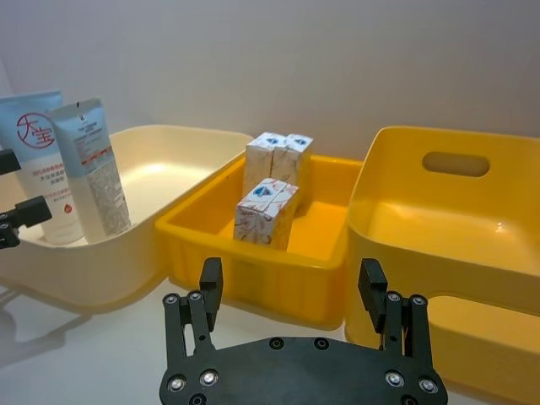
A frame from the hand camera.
The spot at pixel (297, 340) and the spot at pixel (222, 78): which of them is farther from the lens? spot at pixel (222, 78)
Along the viewing direction, how far away is the spot at pixel (509, 40) (millimetres)? Leave out the unit. 365
Length of the straight line joining the spot at pixel (222, 78) and the spot at pixel (361, 176) (millimetres)? Leave out the unit. 319
